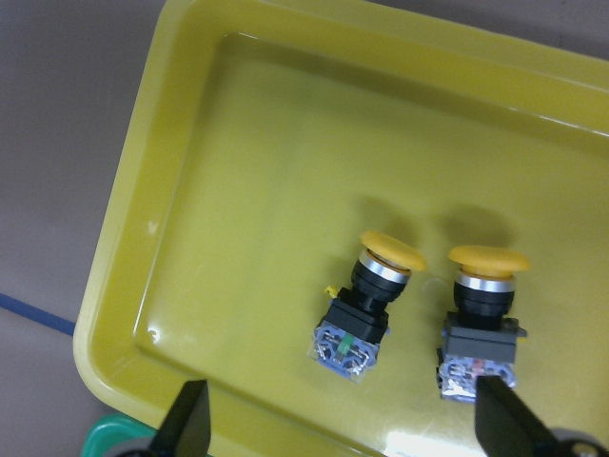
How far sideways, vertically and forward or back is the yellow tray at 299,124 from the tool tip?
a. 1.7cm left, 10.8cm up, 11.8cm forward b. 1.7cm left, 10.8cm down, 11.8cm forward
a

